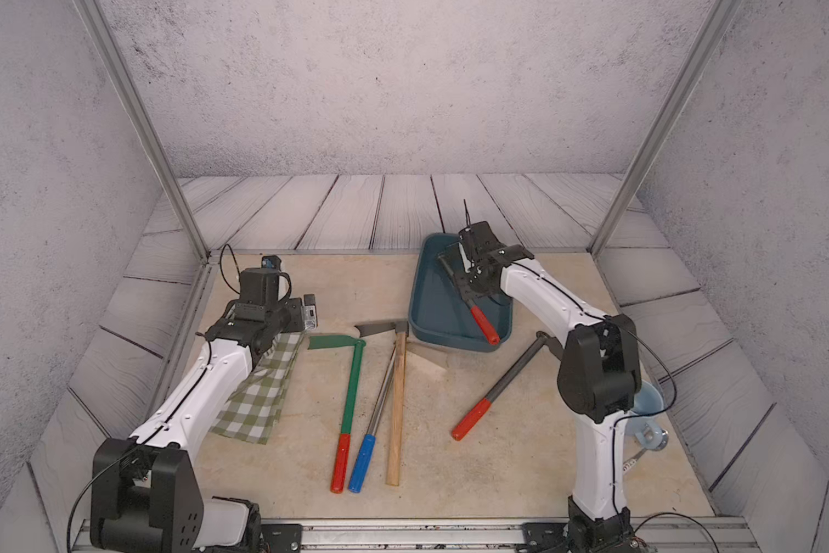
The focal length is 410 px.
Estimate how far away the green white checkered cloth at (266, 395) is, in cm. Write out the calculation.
Actual span ≈ 23.6 cm
Edge pixels: (233, 439), (300, 351)
Apparent span = √((300 - 233)² + (439 - 351)²) = 111 px
Depth = focal length × actual span / apparent span = 410 × 23.6 / 111 = 87.2 cm
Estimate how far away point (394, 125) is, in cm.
98.1
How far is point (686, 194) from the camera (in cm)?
91.1
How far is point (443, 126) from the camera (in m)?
0.980
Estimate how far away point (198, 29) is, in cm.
82.0
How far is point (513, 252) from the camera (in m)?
0.724
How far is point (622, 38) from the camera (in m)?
0.835
